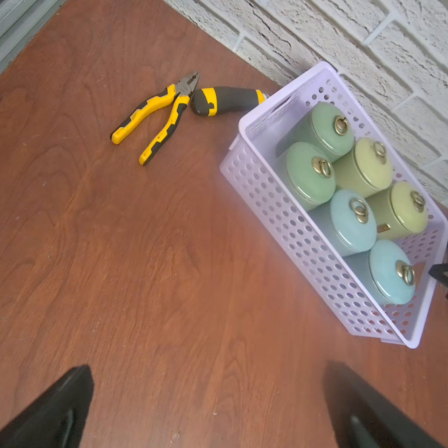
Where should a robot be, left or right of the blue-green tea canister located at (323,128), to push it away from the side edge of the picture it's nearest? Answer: Right.
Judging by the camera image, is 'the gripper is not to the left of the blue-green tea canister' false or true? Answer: False.
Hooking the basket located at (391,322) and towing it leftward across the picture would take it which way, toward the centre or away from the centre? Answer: Toward the centre.
